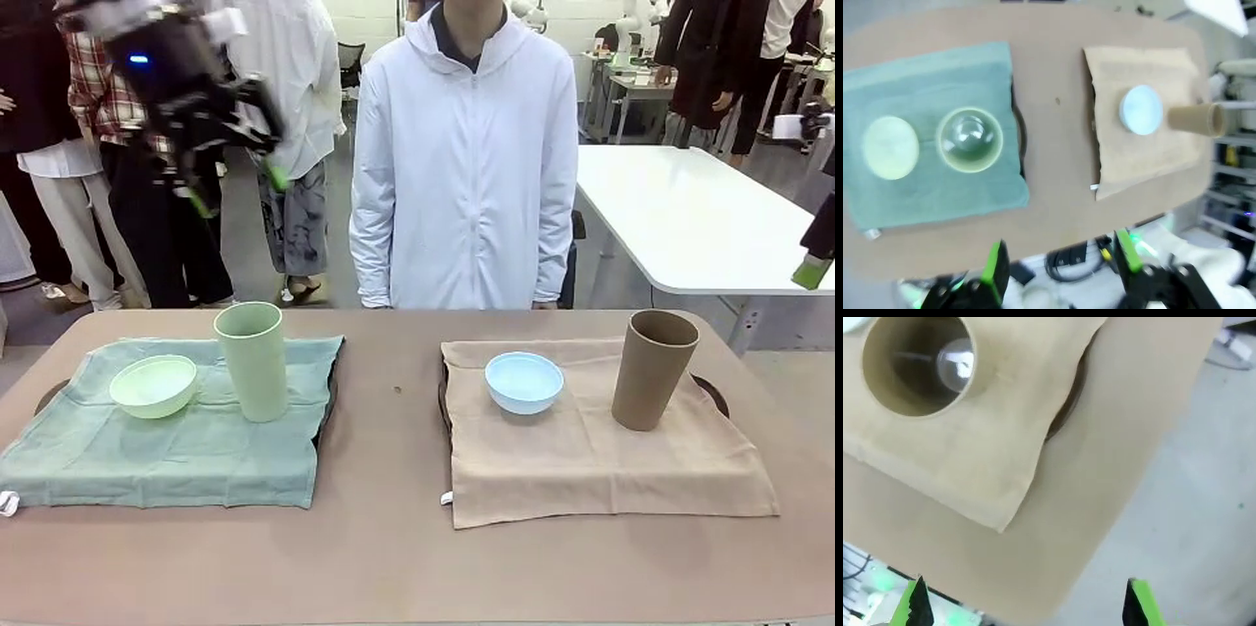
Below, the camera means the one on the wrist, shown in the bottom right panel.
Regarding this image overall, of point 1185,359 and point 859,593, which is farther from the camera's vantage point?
point 859,593

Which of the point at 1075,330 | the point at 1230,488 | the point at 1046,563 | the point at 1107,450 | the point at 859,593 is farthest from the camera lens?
the point at 1230,488

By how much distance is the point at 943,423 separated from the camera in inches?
15.33

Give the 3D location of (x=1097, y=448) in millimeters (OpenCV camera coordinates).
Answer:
(56, -26, 407)

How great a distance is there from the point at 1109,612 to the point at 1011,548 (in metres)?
1.262

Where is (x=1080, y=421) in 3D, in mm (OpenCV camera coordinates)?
(35, -56, 399)

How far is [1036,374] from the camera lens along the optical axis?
379 mm

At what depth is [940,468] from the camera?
0.392 metres

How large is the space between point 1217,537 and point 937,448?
4.567 ft

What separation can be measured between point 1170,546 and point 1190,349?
47.86 inches

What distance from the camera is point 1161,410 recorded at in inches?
15.57

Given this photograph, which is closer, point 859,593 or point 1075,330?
point 1075,330

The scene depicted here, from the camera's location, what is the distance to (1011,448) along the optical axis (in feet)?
1.293

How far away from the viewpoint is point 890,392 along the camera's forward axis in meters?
0.258

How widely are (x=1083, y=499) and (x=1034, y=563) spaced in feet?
0.344

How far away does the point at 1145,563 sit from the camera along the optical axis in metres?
1.466

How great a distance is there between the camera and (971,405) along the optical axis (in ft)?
1.267

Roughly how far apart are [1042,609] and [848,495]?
1.008 feet

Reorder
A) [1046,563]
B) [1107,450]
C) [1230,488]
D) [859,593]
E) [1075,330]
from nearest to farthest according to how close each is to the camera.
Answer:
[1075,330] → [1107,450] → [1046,563] → [859,593] → [1230,488]

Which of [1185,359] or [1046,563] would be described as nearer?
[1185,359]

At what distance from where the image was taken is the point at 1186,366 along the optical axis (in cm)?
38.3

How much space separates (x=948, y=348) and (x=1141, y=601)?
34.8cm

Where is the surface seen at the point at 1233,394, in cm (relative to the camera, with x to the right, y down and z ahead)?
(74.2, -31.3, 129.1)
